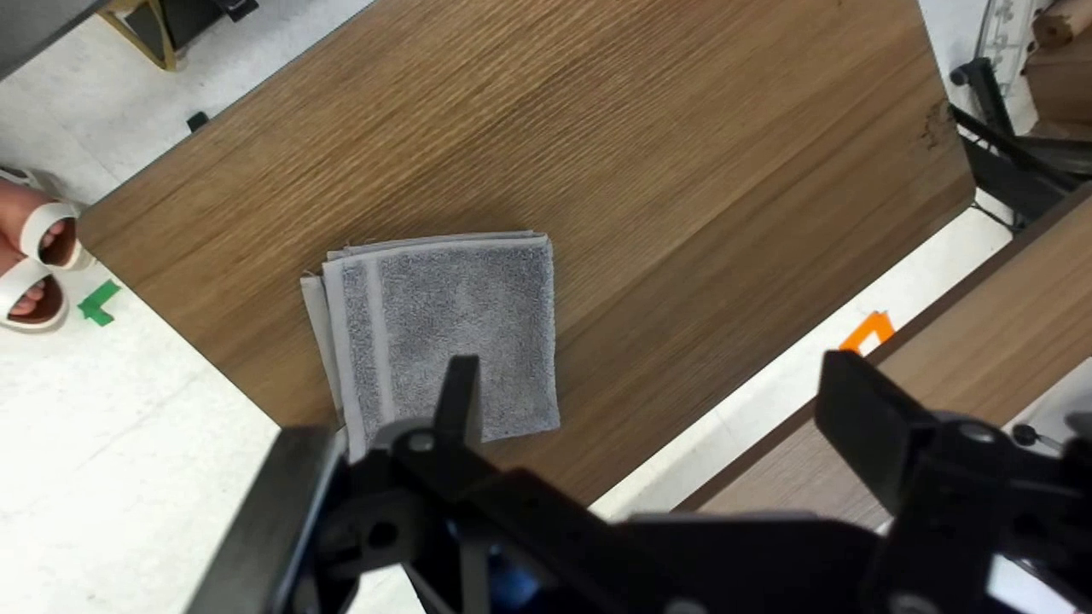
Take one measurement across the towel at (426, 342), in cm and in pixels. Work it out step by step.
True size ~ 16.2 cm
Opposite edges: (335, 355), (554, 325)
Size in pixels = sqrt((554 - 335)**2 + (355 - 325)**2) = 221 px
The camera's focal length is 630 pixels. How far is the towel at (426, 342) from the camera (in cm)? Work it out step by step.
Distance from the camera = focal length * true size / size in pixels = 630 * 16.2 / 221 = 46.2 cm
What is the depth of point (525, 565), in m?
0.08
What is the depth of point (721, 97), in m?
0.49
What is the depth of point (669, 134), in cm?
48.4
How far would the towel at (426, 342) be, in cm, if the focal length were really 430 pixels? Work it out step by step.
Distance from the camera = focal length * true size / size in pixels = 430 * 16.2 / 221 = 31.5 cm
